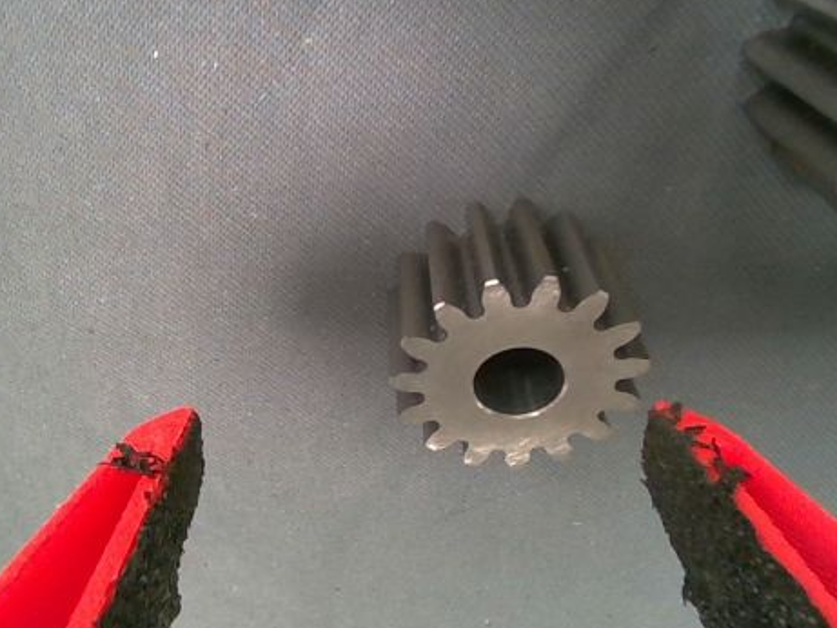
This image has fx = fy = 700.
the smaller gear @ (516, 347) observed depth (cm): 10.7
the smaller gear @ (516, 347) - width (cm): 3.7
